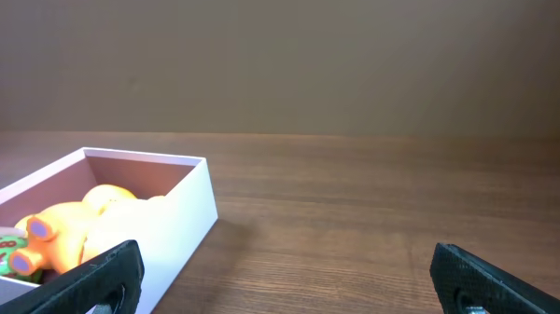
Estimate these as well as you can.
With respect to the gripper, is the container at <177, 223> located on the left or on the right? My answer: left.
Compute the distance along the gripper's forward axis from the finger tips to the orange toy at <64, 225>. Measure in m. 0.153 metres.
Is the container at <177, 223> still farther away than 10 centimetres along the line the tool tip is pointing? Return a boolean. true
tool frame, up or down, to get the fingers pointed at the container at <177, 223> For pointing at the container at <177, 223>, the required vertical shift in gripper coordinates is down.
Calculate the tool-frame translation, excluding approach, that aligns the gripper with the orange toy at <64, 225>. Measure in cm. It's 21.8 centimetres to the left and 11.5 centimetres down in the gripper's frame.
